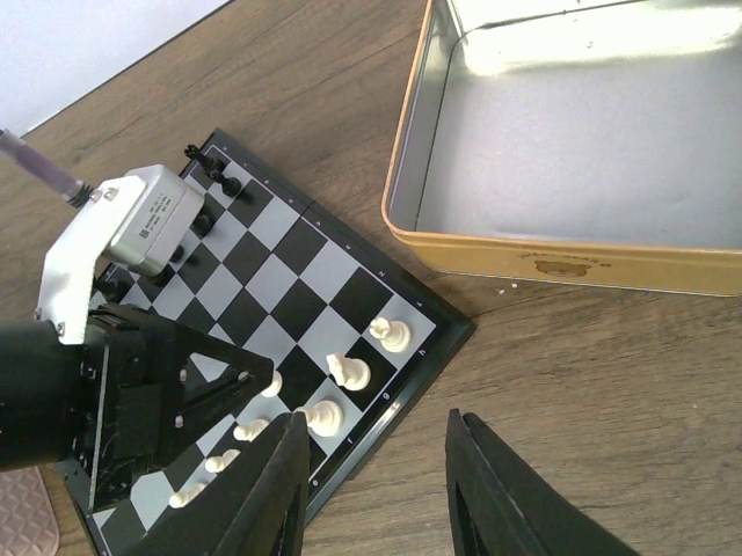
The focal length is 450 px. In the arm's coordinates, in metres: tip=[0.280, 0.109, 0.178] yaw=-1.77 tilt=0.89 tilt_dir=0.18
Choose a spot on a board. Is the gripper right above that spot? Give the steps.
Board: at (282, 283)
Spot straight below the gripper: (508, 448)
Offset right in the image ≈ -0.135 m
Offset up in the image ≈ 0.105 m
Image right, in the arm's axes = (cos(yaw), sin(yaw)) = (cos(-1.77), sin(-1.77)) = (-0.198, -0.980)
Image up, in the arm's axes = (-sin(yaw), cos(yaw)) = (0.980, -0.198)
Move = offset right * image right + offset up * image up = -0.135 * (-0.198, -0.980) + 0.105 * (0.980, -0.198) = (0.130, 0.112) m
Target = tip + move = (0.280, 0.109) + (0.130, 0.112) = (0.410, 0.221) m
Distance to move = sqrt(0.130^2 + 0.112^2) = 0.172 m
Lined up (within 0.02 m)? 0.172 >= 0.02, so no
